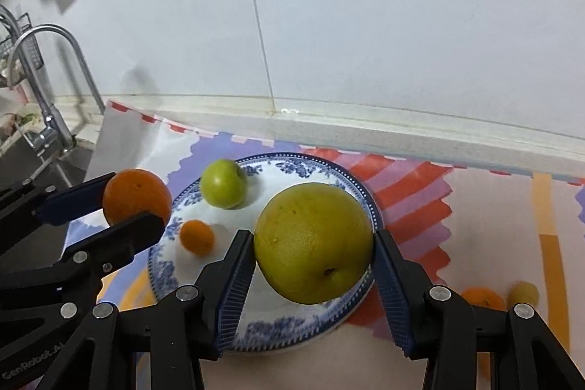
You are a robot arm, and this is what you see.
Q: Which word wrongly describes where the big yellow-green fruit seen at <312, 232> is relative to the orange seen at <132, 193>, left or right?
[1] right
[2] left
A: 2
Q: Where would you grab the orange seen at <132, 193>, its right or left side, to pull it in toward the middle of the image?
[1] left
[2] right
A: 2
